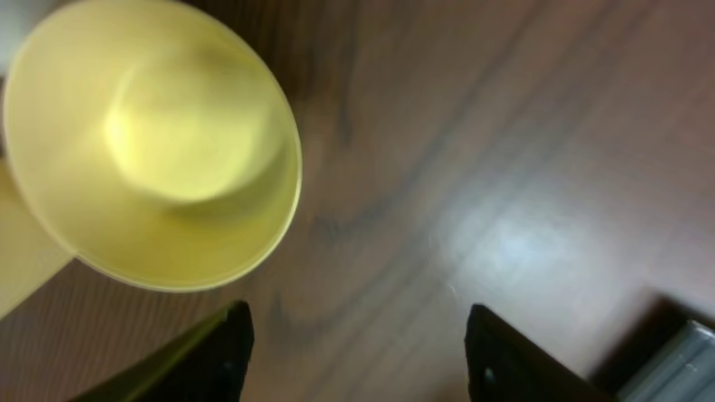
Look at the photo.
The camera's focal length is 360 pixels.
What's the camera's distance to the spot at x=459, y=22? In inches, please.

6.5in

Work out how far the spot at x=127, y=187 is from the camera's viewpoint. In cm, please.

19.1cm

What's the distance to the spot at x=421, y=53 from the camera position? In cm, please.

17.0cm

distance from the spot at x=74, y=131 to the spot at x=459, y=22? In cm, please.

18.3cm

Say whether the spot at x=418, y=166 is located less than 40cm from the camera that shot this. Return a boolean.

true

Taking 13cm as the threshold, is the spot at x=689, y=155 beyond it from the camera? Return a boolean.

true

